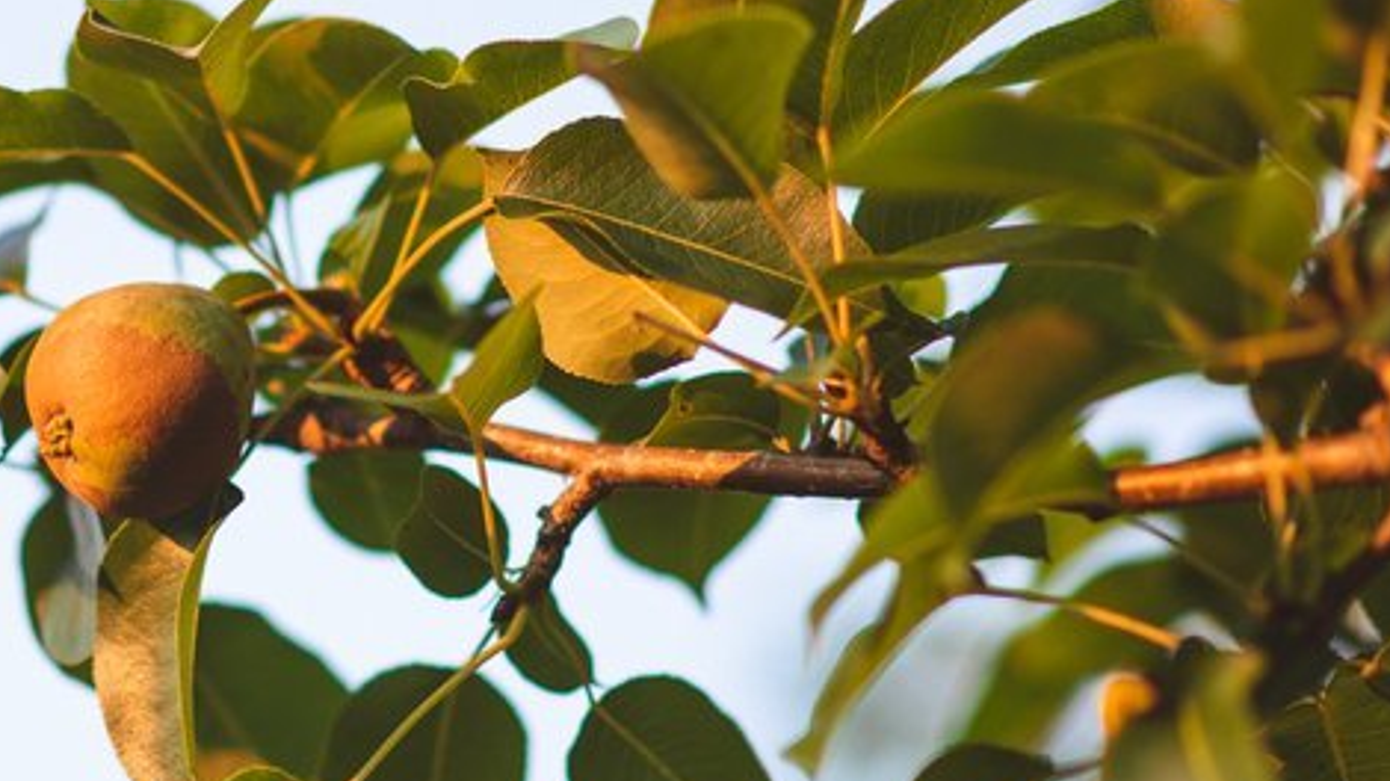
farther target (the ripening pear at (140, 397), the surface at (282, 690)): The surface at (282, 690).
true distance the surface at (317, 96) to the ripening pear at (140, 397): 7.6 centimetres.
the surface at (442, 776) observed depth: 52.6 centimetres.
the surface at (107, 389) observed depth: 46.8 centimetres.
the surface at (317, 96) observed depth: 51.5 centimetres.
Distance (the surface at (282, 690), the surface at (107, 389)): 11.5 centimetres.
